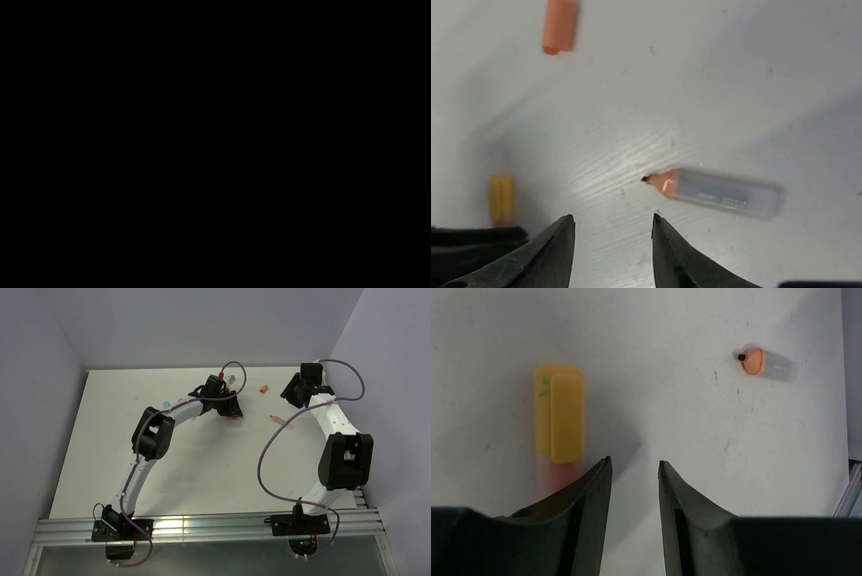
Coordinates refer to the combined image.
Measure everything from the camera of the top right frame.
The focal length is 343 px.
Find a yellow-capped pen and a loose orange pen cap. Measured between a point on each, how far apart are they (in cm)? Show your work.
Yellow-capped pen: at (501, 196), depth ≈ 34.7 cm
Loose orange pen cap: at (559, 24), depth ≈ 27.6 cm
Difference in the image plane ≈ 16.0 cm
Depth difference = 34.7 - 27.6 = 7.1 cm
Straight-line distance = √(difference in the image plane² + depth difference²) = √(16.0² + 7.1²) = 17.5 cm
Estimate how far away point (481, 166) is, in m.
0.358
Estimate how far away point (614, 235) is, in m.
0.311
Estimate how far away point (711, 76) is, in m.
0.255
